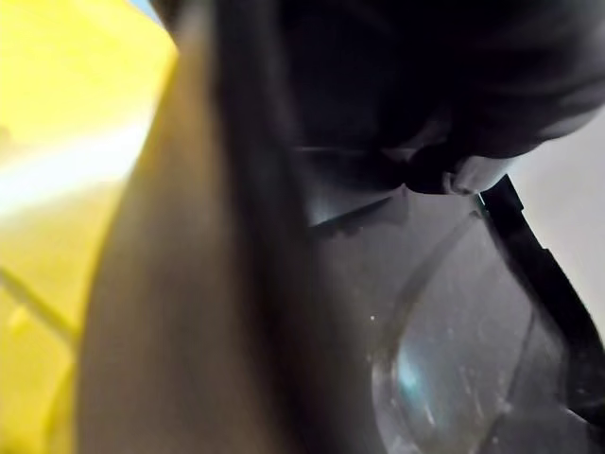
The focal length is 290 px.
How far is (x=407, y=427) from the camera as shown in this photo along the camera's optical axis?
0.287 ft

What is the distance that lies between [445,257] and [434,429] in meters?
0.06

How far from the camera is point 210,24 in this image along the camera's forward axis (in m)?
0.07

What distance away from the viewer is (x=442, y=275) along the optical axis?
105mm

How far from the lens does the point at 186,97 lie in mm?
77

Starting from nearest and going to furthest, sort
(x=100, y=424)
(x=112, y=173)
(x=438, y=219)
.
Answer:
1. (x=100, y=424)
2. (x=112, y=173)
3. (x=438, y=219)

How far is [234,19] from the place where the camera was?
6.5cm

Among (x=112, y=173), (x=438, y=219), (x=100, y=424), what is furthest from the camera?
(x=438, y=219)

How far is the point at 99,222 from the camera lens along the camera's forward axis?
7.2 cm

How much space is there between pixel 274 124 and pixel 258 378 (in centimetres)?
6.2

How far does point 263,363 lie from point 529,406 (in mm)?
115

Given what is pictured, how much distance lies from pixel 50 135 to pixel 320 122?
6.5 cm

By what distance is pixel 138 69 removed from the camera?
8.3cm

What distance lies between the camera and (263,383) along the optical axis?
6.7 centimetres

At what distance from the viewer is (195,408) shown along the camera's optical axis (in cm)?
6.2

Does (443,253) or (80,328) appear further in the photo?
(443,253)

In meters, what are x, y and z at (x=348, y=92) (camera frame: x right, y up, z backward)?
(0.008, 0.032, -0.063)

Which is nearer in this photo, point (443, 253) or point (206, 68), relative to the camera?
point (206, 68)

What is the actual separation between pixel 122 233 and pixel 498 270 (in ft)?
0.45

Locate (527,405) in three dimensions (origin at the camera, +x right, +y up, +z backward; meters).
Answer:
(0.086, -0.064, -0.116)

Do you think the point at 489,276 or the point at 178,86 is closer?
the point at 178,86

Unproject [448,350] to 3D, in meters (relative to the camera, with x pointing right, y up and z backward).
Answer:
(0.047, -0.036, -0.101)

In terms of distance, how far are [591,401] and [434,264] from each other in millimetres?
120
